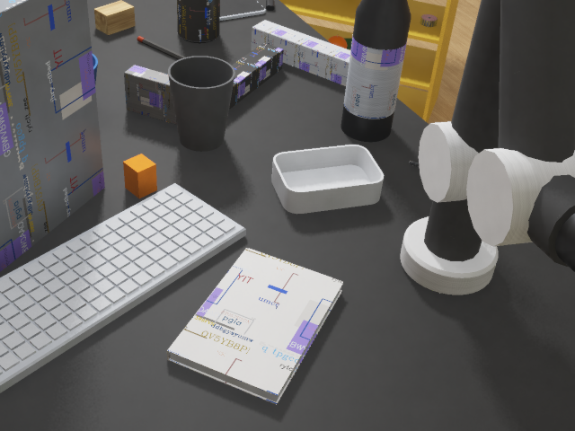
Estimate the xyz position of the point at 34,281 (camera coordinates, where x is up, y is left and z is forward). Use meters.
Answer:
(-0.073, 0.279, 0.865)

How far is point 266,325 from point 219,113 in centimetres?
35.6

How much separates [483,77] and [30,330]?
1.722 feet

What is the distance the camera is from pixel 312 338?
2.775 feet

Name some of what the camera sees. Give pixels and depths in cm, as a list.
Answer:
- keyboard (103, 276): 88.3 cm
- block (140, 176): 100.0 cm

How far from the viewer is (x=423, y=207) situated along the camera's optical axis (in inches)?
41.19

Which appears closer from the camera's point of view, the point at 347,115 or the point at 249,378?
the point at 249,378

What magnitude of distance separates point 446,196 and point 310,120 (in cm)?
40.8

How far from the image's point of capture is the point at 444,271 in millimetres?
899

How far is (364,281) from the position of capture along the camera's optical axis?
927mm

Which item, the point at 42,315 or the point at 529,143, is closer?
the point at 529,143

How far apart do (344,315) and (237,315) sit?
122mm

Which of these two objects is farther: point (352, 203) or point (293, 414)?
point (352, 203)

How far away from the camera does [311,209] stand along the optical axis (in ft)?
3.342

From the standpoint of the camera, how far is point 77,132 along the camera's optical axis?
3.075 feet

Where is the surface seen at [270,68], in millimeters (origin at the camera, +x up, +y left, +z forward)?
(240, 27, 1280)

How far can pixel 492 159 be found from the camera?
68.4 cm

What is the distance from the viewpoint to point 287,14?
58.50 inches
